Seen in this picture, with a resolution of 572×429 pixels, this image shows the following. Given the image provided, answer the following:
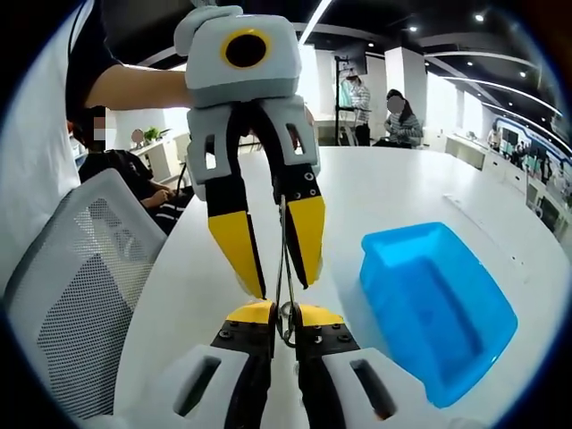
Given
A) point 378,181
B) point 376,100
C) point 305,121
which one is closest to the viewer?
point 305,121

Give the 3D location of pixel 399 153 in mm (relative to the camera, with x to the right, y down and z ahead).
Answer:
(453, -264, 629)

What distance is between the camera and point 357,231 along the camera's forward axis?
0.256 meters

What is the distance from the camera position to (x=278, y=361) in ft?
0.395

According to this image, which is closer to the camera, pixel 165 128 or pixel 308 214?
pixel 308 214

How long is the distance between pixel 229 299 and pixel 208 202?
12.4cm

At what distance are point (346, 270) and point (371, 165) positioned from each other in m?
0.402

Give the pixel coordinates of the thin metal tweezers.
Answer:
[283, 255]

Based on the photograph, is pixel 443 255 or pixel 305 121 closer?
pixel 305 121

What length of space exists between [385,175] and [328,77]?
13.467 feet

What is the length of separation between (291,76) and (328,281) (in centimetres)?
18.8

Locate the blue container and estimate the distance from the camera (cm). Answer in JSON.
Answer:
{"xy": [439, 303], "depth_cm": 13.6}

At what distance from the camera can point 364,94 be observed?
66.07 inches

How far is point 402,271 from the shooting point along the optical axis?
18.2 cm

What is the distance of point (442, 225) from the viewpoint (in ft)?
0.548

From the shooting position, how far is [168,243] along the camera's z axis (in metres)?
0.254

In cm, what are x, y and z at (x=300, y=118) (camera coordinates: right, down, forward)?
(0.9, -6.9, 11.7)

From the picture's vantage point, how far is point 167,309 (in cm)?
15.8

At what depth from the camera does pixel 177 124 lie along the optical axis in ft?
11.242

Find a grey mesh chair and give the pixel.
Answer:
(71,296)
